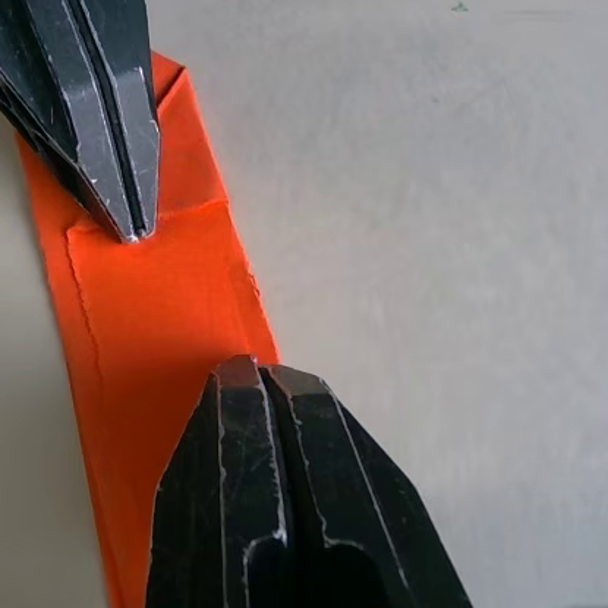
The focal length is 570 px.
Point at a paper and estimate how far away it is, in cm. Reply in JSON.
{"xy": [147, 323], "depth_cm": 10.8}
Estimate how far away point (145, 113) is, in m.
0.105
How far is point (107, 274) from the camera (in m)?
0.111
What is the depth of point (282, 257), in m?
0.114
